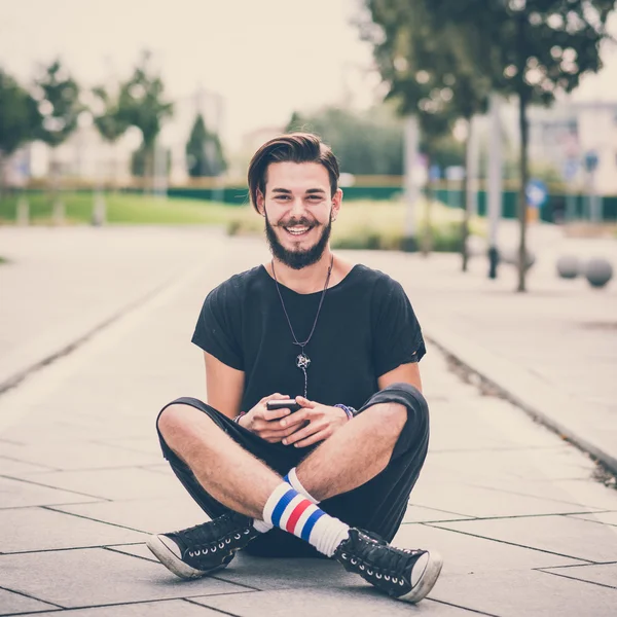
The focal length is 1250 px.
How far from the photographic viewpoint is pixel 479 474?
585 cm

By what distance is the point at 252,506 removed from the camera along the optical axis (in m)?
3.78

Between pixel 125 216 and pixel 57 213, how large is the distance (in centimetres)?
570

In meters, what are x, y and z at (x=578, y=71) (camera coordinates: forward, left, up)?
(16.47, -3.56, 3.13)

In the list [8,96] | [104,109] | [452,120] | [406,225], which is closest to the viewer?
[452,120]

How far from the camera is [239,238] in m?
44.3

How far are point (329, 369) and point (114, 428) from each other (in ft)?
10.6

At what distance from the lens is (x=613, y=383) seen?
28.8 feet

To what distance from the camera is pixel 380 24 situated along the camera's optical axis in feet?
80.9

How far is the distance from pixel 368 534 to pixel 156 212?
221 ft

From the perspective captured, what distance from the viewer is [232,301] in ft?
13.8

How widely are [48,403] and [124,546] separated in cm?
377

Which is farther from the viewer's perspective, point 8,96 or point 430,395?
point 8,96

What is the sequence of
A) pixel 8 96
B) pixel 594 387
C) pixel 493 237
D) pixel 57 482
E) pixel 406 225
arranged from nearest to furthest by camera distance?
pixel 57 482, pixel 594 387, pixel 493 237, pixel 406 225, pixel 8 96

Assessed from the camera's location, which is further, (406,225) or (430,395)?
(406,225)

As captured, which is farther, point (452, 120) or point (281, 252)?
point (452, 120)

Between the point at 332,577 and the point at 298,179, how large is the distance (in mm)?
1305

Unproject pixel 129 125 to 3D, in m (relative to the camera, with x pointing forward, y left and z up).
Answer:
(69.75, 10.03, 10.21)

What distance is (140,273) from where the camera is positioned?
72.7ft

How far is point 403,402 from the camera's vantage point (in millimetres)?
3785

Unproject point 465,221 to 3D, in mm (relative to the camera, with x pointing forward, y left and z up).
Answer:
(23219, -2919, 1618)

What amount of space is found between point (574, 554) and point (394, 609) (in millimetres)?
996

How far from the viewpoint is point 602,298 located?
17.6m
